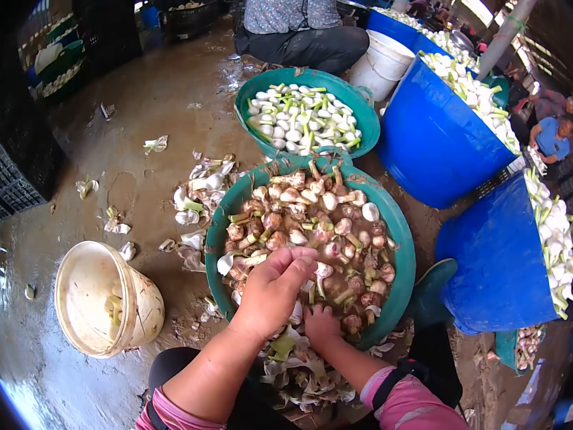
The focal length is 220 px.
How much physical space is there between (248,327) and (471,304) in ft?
2.49

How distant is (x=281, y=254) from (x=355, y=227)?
41.8 cm

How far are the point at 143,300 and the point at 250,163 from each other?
60.0 cm

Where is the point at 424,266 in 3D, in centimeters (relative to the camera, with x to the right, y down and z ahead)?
(54.6, 20.3, 74.1)

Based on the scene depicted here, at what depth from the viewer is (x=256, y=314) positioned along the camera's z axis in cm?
18.8

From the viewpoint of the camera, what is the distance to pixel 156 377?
22.3 centimetres

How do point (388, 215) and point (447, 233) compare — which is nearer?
point (388, 215)

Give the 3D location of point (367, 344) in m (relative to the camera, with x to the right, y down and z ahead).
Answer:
(0.182, 0.298, 0.425)

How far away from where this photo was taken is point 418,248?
2.512 ft

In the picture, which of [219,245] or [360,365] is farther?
[219,245]

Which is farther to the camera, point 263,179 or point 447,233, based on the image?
point 447,233

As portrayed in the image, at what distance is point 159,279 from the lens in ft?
1.94

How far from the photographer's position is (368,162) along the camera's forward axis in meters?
0.94

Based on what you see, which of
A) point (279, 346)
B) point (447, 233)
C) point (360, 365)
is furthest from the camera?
point (447, 233)

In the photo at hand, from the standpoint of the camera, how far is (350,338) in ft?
1.51

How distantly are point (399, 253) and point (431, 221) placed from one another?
0.39 meters

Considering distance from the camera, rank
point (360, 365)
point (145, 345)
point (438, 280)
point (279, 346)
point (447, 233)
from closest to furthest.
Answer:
point (360, 365)
point (279, 346)
point (145, 345)
point (438, 280)
point (447, 233)

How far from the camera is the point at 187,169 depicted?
30.55 inches

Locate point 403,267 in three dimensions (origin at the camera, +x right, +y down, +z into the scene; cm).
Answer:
(32.7, 14.7, 54.9)

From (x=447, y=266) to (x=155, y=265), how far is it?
0.96 metres

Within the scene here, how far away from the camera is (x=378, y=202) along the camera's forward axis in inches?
25.07

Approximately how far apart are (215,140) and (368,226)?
0.68m

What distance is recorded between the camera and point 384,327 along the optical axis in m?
0.46
